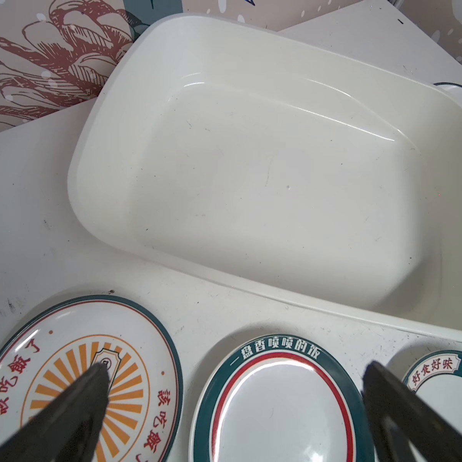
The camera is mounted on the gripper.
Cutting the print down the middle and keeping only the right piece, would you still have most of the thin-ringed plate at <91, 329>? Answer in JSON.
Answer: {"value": "no"}
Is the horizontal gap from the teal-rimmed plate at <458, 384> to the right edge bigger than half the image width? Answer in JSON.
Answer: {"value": "no"}
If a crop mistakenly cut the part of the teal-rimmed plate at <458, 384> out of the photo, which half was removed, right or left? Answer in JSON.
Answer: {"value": "right"}
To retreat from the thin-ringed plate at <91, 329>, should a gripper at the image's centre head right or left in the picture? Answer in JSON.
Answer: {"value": "right"}
